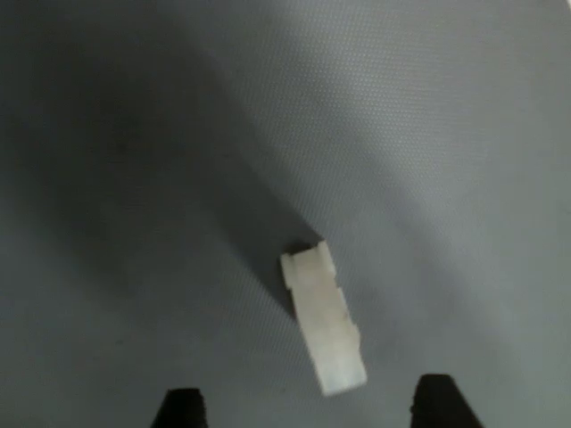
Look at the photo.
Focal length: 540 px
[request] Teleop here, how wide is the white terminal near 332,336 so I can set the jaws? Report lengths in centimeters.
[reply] I'd say 1.1 centimeters.
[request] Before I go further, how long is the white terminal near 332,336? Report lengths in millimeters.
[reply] Roughly 32 millimeters.
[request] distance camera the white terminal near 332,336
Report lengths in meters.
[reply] Around 0.116 meters.
